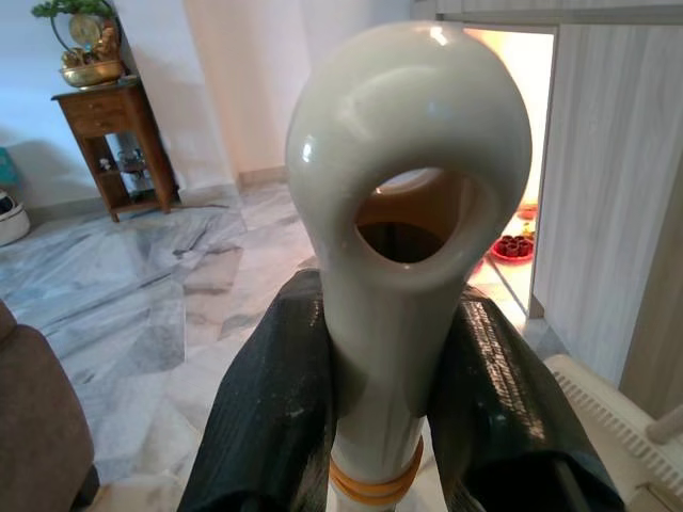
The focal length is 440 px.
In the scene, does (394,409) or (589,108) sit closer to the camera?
(394,409)

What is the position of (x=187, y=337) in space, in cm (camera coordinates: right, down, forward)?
(-50.5, 26.4, 138.0)

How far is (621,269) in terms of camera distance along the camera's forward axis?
0.789m

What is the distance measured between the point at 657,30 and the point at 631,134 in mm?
154

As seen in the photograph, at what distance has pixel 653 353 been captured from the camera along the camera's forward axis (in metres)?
0.800

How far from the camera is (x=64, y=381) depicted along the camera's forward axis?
856mm

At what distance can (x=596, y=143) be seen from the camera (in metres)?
0.821

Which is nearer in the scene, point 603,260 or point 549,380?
point 549,380

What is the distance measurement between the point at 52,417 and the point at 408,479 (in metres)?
0.963

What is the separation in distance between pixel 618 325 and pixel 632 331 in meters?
0.041

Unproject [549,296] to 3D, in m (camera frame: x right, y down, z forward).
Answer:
(0.510, 0.105, 1.095)

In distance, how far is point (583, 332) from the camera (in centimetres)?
94.8

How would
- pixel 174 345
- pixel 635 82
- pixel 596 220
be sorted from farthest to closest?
pixel 174 345
pixel 596 220
pixel 635 82

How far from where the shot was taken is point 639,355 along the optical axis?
0.801 m

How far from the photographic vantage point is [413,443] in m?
0.093

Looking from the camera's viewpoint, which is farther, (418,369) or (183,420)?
(183,420)

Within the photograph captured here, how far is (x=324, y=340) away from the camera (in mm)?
70

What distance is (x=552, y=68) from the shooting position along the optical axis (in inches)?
36.92

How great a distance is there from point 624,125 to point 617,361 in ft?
1.441

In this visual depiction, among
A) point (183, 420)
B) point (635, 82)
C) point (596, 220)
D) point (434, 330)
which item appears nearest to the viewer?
point (434, 330)

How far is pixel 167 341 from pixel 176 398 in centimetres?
26.9

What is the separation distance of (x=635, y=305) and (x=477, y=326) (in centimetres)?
84.7

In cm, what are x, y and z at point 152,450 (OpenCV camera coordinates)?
(-45.8, 46.3, 102.1)
